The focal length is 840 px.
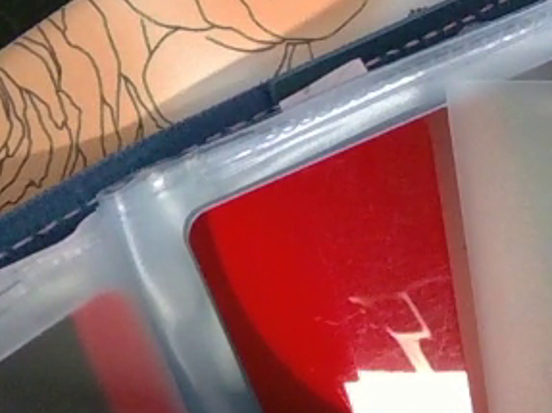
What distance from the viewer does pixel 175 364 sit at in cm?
8.5

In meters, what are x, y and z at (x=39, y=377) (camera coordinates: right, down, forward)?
(-0.021, 0.015, 0.077)

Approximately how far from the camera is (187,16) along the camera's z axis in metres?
0.090

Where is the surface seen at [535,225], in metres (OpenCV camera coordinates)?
(0.030, 0.002, 0.094)

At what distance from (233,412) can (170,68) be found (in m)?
0.037

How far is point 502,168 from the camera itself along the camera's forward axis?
9.2cm

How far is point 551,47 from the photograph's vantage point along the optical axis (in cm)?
9.2

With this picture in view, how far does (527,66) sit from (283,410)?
0.153 feet

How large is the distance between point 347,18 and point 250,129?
0.021 m

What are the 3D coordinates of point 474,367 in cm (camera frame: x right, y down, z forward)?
(2.3, 1.9, 9.5)

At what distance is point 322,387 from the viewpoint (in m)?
0.092

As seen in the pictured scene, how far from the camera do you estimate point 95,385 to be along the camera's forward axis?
0.080 m

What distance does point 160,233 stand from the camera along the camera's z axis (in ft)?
0.276

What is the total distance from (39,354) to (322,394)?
0.104 feet

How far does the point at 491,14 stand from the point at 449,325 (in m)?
0.039

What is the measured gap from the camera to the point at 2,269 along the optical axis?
77 millimetres

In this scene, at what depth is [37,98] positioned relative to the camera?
0.084 meters
